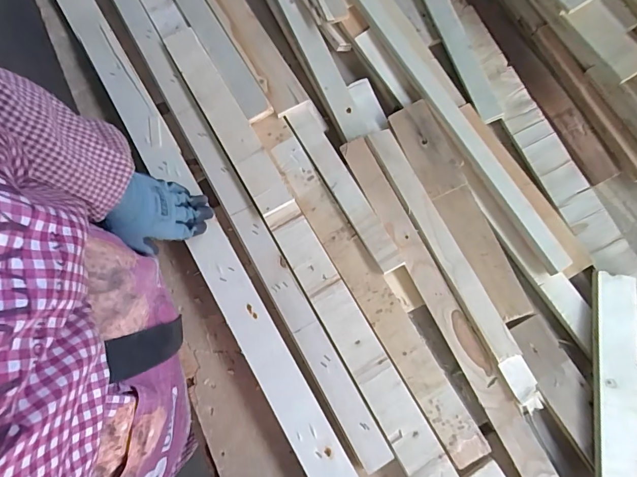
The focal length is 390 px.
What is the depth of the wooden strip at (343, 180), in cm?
55.7
